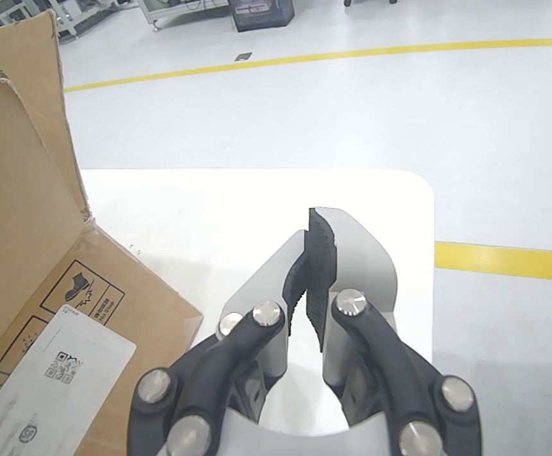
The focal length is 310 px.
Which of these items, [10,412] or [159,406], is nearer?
[159,406]

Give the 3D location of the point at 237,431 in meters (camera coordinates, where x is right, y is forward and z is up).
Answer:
(-0.008, 0.061, -0.041)

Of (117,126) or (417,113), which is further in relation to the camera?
(117,126)

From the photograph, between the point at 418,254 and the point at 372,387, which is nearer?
the point at 372,387

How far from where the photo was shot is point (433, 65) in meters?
1.61

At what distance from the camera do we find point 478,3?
197.0cm

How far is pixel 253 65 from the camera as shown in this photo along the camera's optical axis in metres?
2.16

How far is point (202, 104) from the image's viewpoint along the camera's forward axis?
6.546ft

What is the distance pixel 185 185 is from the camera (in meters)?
0.48

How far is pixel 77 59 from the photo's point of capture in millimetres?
3424

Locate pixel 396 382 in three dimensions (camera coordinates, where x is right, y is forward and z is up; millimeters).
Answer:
(26, 64, -34)

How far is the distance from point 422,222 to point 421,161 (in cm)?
100.9

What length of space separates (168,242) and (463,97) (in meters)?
1.56

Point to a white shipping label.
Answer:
(22, 424)

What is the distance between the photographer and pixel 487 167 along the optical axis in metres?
1.09

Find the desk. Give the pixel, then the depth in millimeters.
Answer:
[233,199], 429 millimeters

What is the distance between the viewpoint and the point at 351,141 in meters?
1.40

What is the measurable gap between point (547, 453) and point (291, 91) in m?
1.88

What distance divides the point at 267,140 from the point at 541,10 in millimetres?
2033
